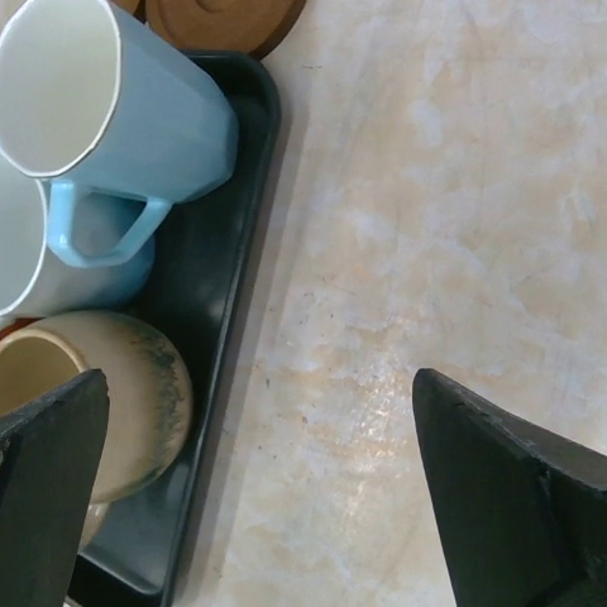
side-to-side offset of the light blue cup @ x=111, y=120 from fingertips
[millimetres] Estimate: 62 mm left.
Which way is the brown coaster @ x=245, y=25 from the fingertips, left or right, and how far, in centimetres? My estimate is 1.2 cm left.
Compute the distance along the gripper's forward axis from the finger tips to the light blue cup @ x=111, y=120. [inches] 4.7 in more.
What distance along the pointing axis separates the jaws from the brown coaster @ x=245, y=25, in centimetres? Around 24.2 cm forward.
